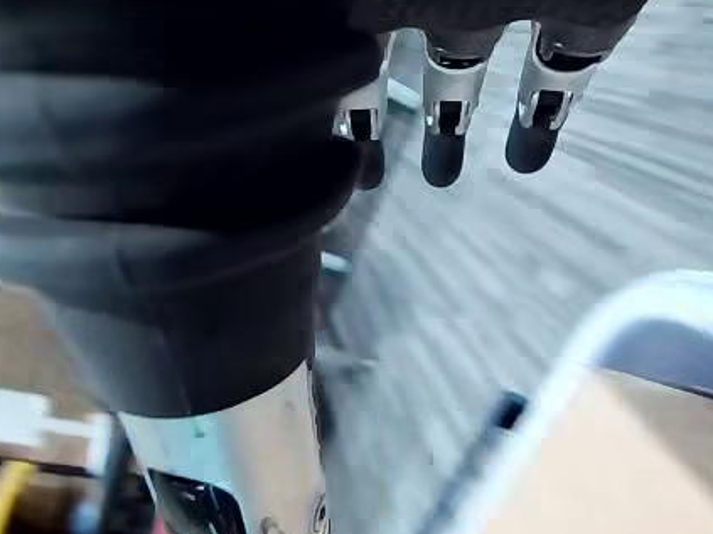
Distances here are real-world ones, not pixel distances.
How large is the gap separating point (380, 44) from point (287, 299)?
0.037m

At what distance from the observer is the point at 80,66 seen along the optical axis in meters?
0.047

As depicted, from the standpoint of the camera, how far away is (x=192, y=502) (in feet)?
0.273

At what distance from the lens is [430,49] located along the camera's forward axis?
0.158 meters

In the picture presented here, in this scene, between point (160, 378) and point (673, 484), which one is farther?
point (673, 484)

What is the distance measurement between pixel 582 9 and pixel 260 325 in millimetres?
62

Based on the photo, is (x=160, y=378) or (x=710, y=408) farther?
(x=710, y=408)

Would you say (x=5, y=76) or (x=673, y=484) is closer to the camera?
(x=5, y=76)

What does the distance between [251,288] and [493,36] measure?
0.354 ft

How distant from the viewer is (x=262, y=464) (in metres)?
0.080

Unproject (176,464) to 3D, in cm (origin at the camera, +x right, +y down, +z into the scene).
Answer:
(-2.8, 3.0, 7.7)

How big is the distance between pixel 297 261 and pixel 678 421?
0.166 metres

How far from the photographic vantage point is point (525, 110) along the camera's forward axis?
151 mm

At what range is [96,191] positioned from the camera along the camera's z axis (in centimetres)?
5.3

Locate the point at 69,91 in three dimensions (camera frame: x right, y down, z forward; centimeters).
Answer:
(-2.6, -1.6, 4.8)

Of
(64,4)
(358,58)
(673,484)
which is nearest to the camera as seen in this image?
(64,4)

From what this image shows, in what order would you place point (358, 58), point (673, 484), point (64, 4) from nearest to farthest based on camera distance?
point (64, 4) < point (358, 58) < point (673, 484)

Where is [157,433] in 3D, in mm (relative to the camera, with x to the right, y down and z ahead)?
(-28, 24, 72)

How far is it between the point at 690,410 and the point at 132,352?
190 mm

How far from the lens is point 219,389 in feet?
0.222

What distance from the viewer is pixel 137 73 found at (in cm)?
4.6

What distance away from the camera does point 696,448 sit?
0.528 ft

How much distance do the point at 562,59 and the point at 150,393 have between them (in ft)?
0.389
